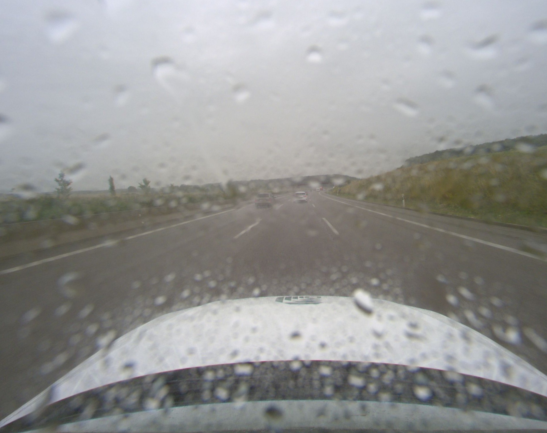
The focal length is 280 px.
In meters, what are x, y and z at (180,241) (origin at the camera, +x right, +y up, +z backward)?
(-2.84, -0.73, -9.02)

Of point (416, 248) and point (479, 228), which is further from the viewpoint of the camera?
point (479, 228)

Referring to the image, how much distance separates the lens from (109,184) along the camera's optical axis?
50.7 metres

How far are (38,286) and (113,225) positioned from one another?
6648 mm

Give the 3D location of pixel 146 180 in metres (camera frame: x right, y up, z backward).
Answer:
(-26.16, 7.50, -60.27)

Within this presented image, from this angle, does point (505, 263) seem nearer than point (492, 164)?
Yes

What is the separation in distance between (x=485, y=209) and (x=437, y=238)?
1120 cm

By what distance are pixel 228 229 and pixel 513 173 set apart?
59.6 feet

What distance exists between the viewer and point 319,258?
644cm

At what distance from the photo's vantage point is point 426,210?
18.4m

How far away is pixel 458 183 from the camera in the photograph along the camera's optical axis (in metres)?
22.4

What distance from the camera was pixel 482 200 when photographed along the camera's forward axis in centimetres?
1672

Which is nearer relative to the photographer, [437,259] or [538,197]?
[437,259]

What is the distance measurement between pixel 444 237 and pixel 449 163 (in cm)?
2348

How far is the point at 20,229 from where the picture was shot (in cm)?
788

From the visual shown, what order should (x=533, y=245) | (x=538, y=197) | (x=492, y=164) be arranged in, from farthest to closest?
(x=492, y=164) → (x=538, y=197) → (x=533, y=245)

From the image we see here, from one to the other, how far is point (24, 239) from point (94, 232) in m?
2.40

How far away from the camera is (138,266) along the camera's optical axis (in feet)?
20.3

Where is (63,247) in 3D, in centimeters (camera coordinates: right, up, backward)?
(-605, -83, -876)

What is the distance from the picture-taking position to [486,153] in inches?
998

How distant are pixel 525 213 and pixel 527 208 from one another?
0.50 metres

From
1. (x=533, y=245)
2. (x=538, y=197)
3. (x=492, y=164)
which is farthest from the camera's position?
(x=492, y=164)

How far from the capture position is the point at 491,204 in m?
16.2
